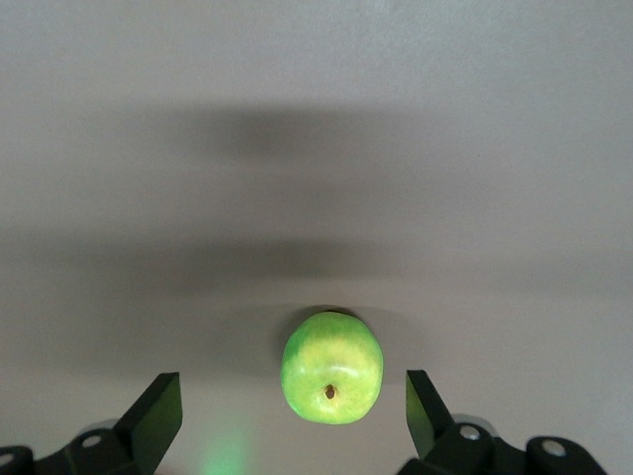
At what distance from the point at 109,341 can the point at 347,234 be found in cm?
24.8

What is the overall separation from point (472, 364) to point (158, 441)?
0.939 ft

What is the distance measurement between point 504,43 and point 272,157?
0.538 feet

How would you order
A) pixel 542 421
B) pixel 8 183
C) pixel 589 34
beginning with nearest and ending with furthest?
pixel 589 34 < pixel 8 183 < pixel 542 421

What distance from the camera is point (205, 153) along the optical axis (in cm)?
27.3

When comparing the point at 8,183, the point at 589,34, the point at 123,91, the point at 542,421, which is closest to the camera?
the point at 589,34

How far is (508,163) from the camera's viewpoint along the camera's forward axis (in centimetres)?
26.2

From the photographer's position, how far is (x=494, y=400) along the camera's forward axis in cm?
35.4

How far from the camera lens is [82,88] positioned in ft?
0.849

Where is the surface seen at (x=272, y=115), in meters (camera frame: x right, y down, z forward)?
(-0.031, -0.084, 0.259)

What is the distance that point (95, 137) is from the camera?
27.3 centimetres

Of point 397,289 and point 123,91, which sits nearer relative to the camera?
point 123,91

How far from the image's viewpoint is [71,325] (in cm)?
34.9

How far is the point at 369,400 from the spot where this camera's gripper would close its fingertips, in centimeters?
13.8

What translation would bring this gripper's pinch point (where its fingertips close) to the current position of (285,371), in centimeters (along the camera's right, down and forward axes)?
(-1.4, 3.9, 12.2)

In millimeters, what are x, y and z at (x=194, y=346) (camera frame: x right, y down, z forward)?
(-114, 99, 351)

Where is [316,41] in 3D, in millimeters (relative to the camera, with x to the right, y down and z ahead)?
(-1, -124, 238)

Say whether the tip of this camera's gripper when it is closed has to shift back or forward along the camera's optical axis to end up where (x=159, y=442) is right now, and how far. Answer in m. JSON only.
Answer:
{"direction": "back", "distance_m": 0.035}

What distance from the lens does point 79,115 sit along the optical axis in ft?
0.876

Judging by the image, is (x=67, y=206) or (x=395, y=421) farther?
(x=395, y=421)

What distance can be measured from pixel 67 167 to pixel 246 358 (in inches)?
8.47

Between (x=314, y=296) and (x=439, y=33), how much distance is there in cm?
20.9

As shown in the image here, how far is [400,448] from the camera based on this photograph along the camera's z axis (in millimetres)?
391

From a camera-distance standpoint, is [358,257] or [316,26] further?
[358,257]

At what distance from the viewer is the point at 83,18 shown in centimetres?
24.1

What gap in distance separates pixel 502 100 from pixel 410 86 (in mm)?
60

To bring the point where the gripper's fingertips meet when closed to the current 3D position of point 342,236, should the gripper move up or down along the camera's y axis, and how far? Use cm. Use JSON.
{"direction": "up", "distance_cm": 6.2}
